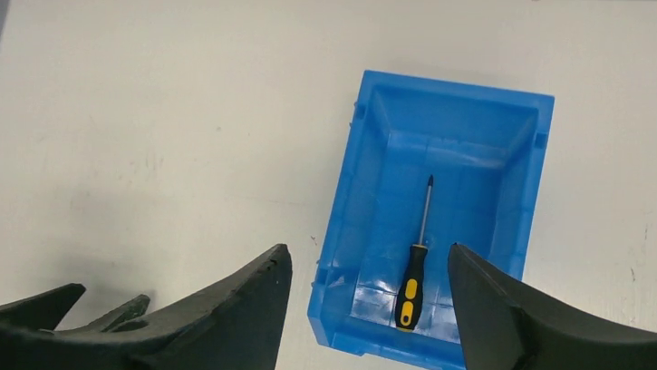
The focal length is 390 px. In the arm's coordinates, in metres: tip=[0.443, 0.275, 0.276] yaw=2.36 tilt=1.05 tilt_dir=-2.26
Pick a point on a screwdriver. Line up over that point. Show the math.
Screwdriver: at (411, 287)
Where the gripper would land: (411, 262)
Error right in the picture ≈ 0.001 m
Error up in the picture ≈ -0.025 m
Picture right, in the arm's axes = (cos(yaw), sin(yaw)) = (cos(2.36), sin(2.36)) = (-0.710, 0.704)
Picture up, in the arm's axes = (-sin(yaw), cos(yaw)) = (-0.704, -0.710)
Move = error right · picture right + error up · picture up = 0.001 · (-0.710, 0.704) + (-0.025) · (-0.704, -0.710) = (0.017, 0.018) m
Target = tip + move = (0.443, 0.275) + (0.017, 0.018) = (0.460, 0.293) m
Distance to move = √(0.017² + 0.018²) = 0.025 m
Already lined up (within 0.02 m)? 0.025 ≥ 0.02, so no
